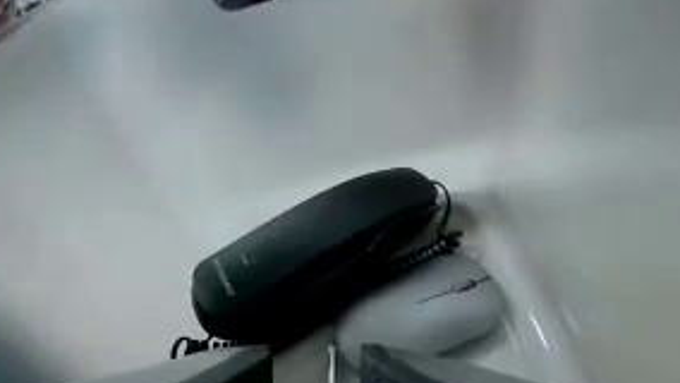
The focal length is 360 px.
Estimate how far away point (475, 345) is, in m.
0.206
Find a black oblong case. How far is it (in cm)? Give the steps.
Location: (314, 247)
Endpoints: (293, 208), (351, 304)
Size in pixels = √((351 − 293)² + (304 − 208)²) = 112 px
Real size ≈ 7.6 cm
Distance = focal length × real size ÷ size in pixels = 360 × 7.6 ÷ 112 = 24.4 cm
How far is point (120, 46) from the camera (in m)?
0.196
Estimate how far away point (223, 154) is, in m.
0.258
